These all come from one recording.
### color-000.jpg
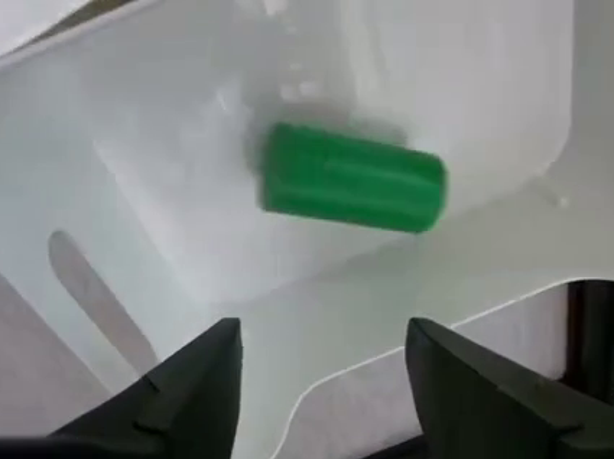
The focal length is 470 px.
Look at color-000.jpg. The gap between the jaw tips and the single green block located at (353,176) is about 7.5 cm.
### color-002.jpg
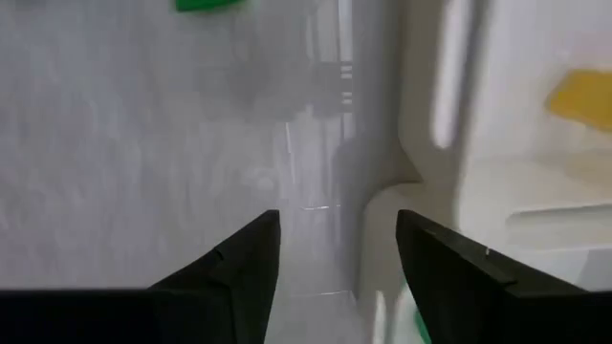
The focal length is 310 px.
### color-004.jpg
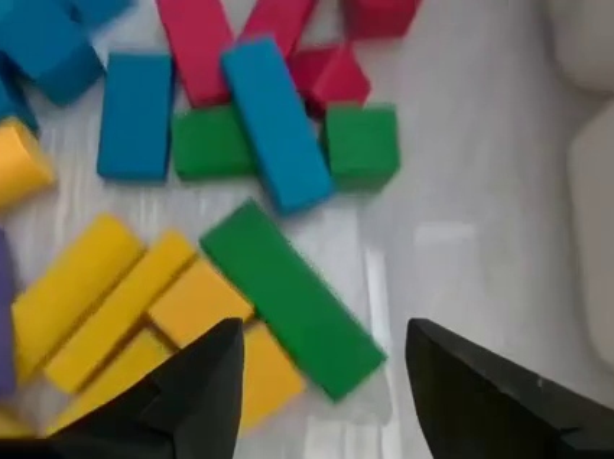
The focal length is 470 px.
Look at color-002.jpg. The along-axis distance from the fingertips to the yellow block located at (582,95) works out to 7.9 cm.
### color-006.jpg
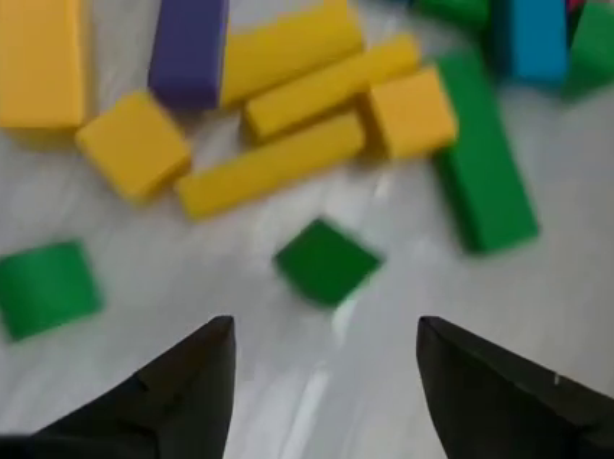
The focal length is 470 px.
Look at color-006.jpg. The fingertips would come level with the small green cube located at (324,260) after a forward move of 8.1 cm.
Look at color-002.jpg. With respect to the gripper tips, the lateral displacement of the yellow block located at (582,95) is 14.3 cm to the right.
